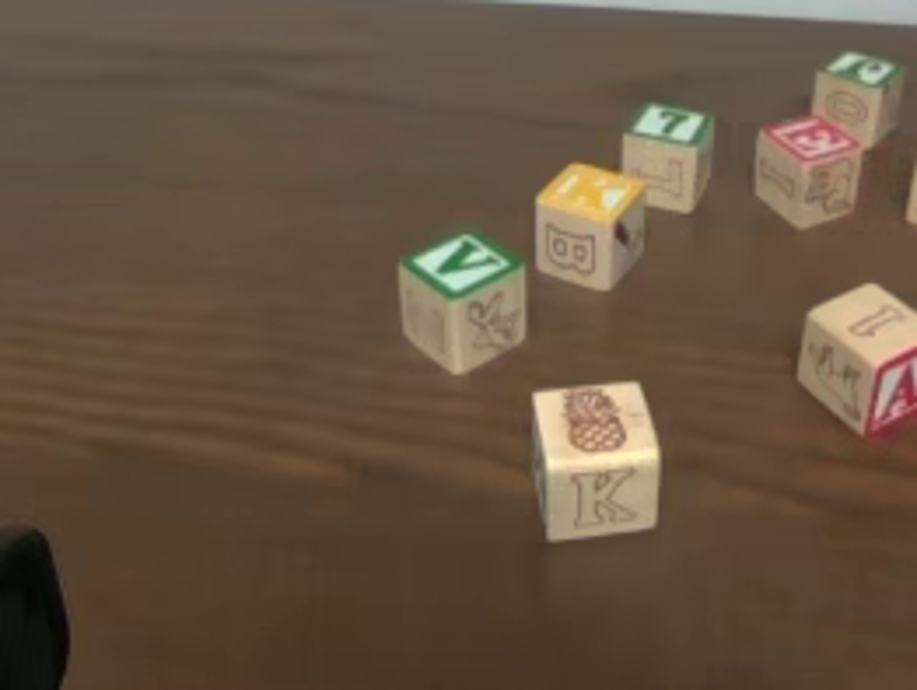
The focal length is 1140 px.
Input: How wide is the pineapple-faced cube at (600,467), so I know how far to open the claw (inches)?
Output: 1.3 in
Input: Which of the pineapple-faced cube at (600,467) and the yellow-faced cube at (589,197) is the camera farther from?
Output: the yellow-faced cube
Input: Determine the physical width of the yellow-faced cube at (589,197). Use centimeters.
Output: 3.7 cm
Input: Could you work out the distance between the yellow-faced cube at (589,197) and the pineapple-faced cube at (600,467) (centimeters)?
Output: 12.5 cm
